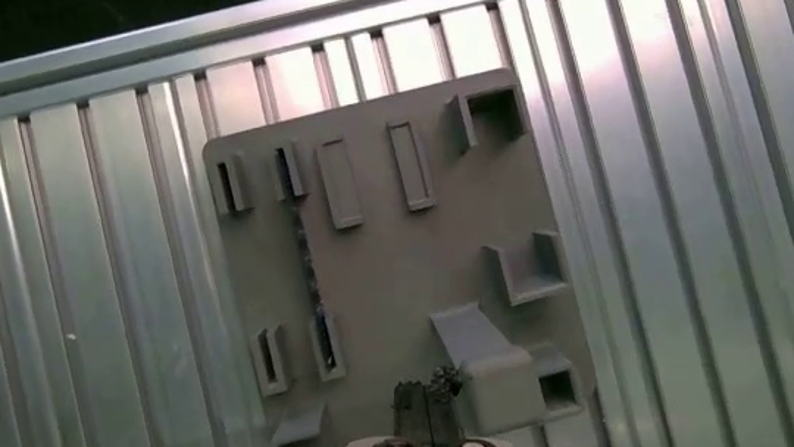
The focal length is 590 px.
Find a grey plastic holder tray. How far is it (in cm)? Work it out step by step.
Pixel: (415, 188)
Edge pixels: (242, 315), (558, 236)
Span in pixels = √((558 − 242)² + (315 − 236)²) = 326 px
Real span ≈ 19.8 cm
Distance from the camera = focal length × real span ÷ span in pixels = 590 × 19.8 ÷ 326 = 35.8 cm
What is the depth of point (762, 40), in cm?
38.6
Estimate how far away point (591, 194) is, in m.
0.380
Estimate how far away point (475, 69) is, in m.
0.384
